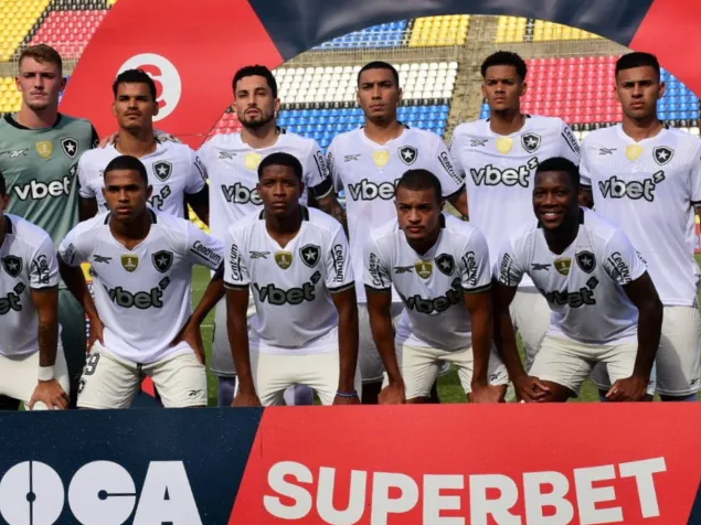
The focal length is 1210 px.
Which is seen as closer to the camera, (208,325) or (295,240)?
(295,240)

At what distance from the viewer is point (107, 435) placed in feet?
15.9

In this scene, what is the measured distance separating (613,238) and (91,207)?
9.19 feet

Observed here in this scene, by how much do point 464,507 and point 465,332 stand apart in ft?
4.27

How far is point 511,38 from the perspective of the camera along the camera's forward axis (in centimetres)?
3360

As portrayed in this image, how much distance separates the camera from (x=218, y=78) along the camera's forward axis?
7461 millimetres

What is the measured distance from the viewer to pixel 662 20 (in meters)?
6.99

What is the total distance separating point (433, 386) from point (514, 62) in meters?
1.77

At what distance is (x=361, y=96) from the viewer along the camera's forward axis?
6502 millimetres

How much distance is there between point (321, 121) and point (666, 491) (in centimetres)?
2706

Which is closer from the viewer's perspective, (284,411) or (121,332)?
(284,411)

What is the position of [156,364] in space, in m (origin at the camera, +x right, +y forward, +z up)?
(-0.92, 5.73, -0.48)

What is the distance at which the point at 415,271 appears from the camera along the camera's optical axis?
5.67 meters

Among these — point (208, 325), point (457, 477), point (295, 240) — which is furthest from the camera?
point (208, 325)

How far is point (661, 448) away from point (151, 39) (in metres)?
4.32

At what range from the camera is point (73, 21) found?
35.2 m

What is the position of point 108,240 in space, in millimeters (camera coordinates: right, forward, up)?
(-1129, 5667, 101)

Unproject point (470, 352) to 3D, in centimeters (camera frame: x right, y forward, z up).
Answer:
(59, 592, -44)

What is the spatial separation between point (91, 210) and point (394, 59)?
91.6 feet

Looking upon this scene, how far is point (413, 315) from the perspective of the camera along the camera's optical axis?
5880 millimetres

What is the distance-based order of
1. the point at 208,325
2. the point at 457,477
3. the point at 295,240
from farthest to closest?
1. the point at 208,325
2. the point at 295,240
3. the point at 457,477

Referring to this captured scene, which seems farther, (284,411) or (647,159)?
(647,159)

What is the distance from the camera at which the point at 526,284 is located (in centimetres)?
659
